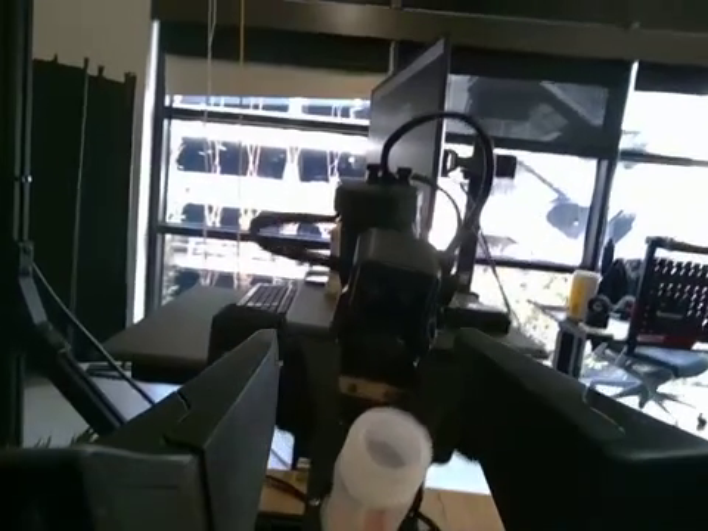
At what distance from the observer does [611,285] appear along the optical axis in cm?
234.8

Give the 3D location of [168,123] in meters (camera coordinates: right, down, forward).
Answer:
(-1.348, -1.034, 3.387)

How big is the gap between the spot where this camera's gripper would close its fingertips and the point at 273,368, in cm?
2.6

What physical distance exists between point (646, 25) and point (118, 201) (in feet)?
11.790

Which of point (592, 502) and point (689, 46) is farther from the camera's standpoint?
point (689, 46)

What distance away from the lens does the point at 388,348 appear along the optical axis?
10.66 inches

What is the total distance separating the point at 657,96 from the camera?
11.127 feet

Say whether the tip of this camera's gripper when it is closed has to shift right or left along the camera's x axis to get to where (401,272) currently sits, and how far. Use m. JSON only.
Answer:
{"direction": "right", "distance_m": 0.021}

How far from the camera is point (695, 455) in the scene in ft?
0.165

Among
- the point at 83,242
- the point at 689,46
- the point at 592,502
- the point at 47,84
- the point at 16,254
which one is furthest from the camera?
the point at 689,46

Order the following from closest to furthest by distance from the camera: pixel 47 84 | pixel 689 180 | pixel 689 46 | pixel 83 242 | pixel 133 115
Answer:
1. pixel 47 84
2. pixel 83 242
3. pixel 133 115
4. pixel 689 46
5. pixel 689 180

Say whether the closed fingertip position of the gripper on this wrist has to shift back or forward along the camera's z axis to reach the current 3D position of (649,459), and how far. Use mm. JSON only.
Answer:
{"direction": "back", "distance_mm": 54}

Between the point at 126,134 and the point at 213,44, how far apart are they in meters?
0.927

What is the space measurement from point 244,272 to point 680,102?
10.796 feet

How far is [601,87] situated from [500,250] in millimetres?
1302

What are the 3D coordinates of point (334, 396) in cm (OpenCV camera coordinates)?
(-1.1, 7.0, 25.5)

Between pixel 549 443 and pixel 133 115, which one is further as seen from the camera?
pixel 133 115

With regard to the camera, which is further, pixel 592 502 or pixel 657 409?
pixel 657 409

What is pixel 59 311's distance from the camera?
45.1cm

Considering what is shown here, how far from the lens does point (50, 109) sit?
2486 mm

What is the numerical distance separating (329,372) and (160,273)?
3.594 metres

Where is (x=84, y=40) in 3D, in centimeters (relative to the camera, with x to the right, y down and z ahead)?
(-155.3, -129.6, 264.3)

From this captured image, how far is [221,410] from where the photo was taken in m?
0.067

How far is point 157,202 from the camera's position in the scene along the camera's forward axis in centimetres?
344.8

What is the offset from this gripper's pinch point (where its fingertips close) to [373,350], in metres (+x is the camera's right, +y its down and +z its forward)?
(0.006, 0.029, 0.158)

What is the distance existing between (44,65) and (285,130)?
59.25 inches

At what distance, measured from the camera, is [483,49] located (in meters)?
3.348
